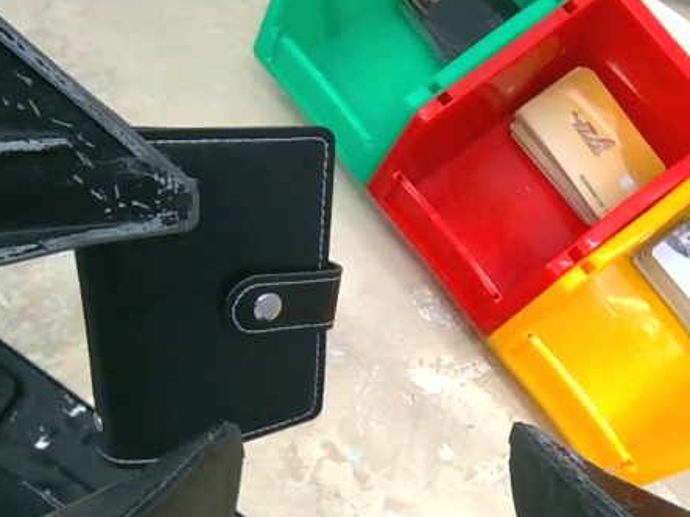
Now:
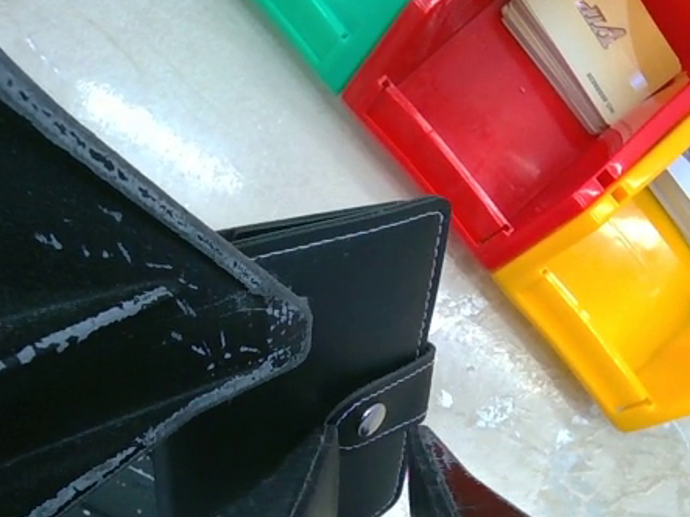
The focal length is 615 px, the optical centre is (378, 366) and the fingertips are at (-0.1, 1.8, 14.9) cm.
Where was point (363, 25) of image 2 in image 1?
[382, 133]
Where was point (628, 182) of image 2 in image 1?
[597, 257]
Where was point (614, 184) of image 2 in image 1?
[584, 258]
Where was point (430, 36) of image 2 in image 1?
[440, 143]
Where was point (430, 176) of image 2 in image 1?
[435, 255]
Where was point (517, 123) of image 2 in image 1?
[521, 217]
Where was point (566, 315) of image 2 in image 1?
[551, 376]
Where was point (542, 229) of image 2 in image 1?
[525, 296]
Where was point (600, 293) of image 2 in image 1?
[590, 363]
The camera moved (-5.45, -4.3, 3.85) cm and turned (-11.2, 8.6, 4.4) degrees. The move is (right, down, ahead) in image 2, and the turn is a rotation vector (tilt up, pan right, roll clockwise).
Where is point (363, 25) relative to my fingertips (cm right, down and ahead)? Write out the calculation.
Match in image 1: (382, 133)
Lens distortion: small
Without the rotation = (382, 133) rotated by (11.2, -8.6, -4.4) degrees = (259, -18)
Shift in x = 259 - 363 = -104 px
Pixels from centre = 259 - 378 = -119 px
Depth = (focal length * move right - pixels from centre * move ahead) / shift = (615 * (-5.45) - (-119) * 3.85) / (-104) = (-3351.75 - (-458.15)) / (-104) = -2893.6 / (-104) = 27.8 cm
Right of the camera ~ -0.7 cm
Down from the camera ~ -15.6 cm
From the fingertips = (right, down, depth) - fingertips = (-0.7, -15.6, 27.8) - (-0.1, 1.8, 14.9) = (-0.6, -17.4, 12.9) cm
Between the fingers? no
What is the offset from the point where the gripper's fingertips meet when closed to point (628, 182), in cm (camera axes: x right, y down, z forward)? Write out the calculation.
Match in image 1: (597, 257)
Lens distortion: small
Without the rotation = (597, 257) rotated by (11.2, -8.6, -4.4) degrees = (493, 120)
Shift in x = 493 - 628 = -135 px
Pixels from centre = 493 - 378 = 115 px
Depth = (focal length * move right - pixels from centre * move ahead) / shift = (615 * (-5.45) - 115 * 3.85) / (-135) = (-3351.75 - 442.75) / (-135) = -3794.5 / (-135) = 28.1 cm
Right of the camera = (x - centre x) * depth / focal length = (628 - 378) * 28.1 / 615 = 11.4 cm
Down from the camera = (y - centre y) * depth / focal length = (182 - 366) * 28.1 / 615 = -8.4 cm
From the fingertips = (right, down, depth) - fingertips = (11.4, -8.4, 28.1) - (-0.1, 1.8, 14.9) = (11.5, -10.2, 13.2) cm
Between the fingers? no
